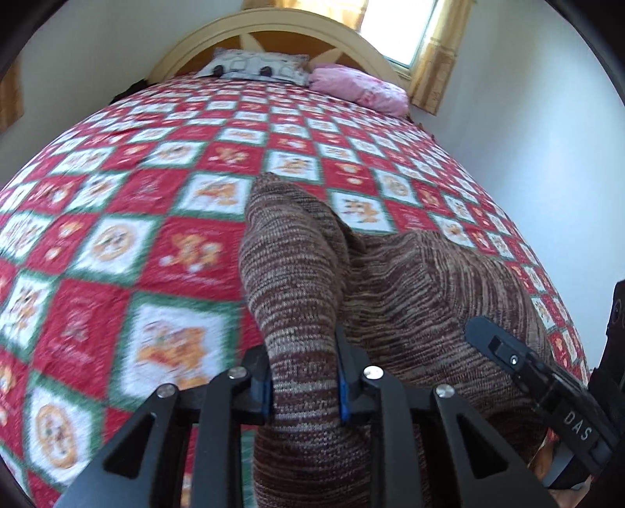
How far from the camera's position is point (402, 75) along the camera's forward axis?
115.6 centimetres

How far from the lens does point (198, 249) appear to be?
0.650 ft

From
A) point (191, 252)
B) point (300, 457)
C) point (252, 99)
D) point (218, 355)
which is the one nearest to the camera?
point (300, 457)

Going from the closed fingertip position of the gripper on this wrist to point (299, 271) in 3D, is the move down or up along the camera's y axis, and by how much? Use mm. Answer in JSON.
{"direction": "up", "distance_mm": 33}

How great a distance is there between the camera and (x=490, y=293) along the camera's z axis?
0.394ft

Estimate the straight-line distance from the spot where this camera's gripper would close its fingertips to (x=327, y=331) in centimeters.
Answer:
4.2

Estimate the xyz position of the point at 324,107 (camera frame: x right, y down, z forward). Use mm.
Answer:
(70, -577, 724)

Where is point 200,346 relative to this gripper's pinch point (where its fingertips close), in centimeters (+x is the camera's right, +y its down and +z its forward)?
(-7.2, 2.0, 1.5)

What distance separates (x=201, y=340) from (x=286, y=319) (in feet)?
0.30

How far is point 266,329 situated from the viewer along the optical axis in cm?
9.3

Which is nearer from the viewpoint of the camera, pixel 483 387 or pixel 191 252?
pixel 483 387

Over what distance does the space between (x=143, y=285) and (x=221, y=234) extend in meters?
0.09

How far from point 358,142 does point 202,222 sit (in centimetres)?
44.5

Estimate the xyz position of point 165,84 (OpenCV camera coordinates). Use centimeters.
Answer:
(-65.0, -83.9, 71.5)

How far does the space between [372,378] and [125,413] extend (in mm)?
148

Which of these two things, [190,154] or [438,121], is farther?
[438,121]

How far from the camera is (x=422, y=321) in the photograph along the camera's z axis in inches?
5.35

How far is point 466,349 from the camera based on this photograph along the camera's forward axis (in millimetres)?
110

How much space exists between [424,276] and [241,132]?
40.0 cm

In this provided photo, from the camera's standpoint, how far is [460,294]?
12.9 centimetres

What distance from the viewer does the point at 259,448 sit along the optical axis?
0.229ft

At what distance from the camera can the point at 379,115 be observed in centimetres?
92.1

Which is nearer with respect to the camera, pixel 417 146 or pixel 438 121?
pixel 417 146

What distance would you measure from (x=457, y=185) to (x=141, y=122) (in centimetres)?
84.9

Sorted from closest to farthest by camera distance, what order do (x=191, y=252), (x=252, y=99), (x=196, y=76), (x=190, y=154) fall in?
(x=191, y=252)
(x=190, y=154)
(x=252, y=99)
(x=196, y=76)

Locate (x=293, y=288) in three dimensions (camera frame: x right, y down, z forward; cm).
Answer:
(-0.5, 0.9, 10.2)

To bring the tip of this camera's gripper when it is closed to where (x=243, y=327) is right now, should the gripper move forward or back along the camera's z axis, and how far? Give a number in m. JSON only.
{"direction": "forward", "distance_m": 0.033}
